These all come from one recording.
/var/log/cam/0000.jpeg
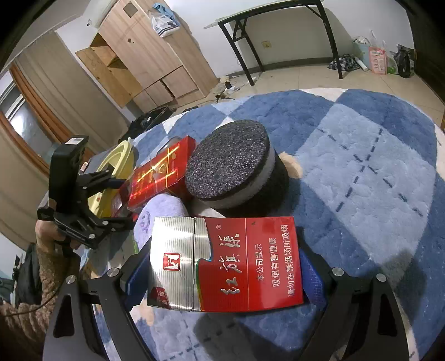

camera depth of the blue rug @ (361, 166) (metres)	0.13
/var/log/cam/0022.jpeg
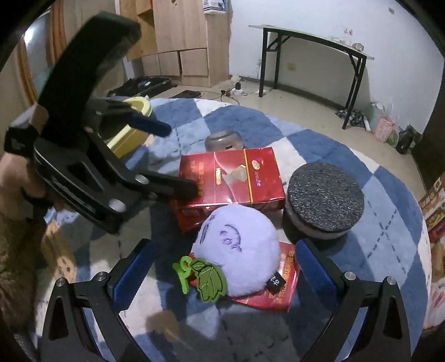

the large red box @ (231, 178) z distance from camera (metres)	0.17
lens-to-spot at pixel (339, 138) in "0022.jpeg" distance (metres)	1.10
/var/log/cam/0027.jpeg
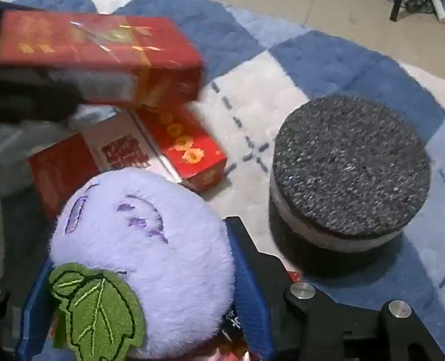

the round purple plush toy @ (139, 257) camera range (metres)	0.09
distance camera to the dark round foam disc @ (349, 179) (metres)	0.15
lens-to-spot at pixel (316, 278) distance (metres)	0.18
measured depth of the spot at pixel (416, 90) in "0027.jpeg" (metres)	0.26
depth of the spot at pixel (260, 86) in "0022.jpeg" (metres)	1.39
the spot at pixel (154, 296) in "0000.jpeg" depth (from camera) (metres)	0.08
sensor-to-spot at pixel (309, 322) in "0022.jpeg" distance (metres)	0.12
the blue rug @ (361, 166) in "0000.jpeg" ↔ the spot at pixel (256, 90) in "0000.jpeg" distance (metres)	1.49
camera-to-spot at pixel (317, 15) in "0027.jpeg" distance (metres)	1.25
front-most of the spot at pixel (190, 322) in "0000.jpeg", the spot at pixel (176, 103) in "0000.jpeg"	spot at pixel (190, 322) in "0000.jpeg"
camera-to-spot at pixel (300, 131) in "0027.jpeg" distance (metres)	0.17
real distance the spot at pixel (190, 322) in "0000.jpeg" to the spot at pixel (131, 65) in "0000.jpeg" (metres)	2.40
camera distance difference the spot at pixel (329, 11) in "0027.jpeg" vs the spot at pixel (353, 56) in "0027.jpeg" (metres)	0.99
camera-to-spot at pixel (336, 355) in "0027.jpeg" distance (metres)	0.06
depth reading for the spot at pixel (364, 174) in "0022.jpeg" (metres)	0.22
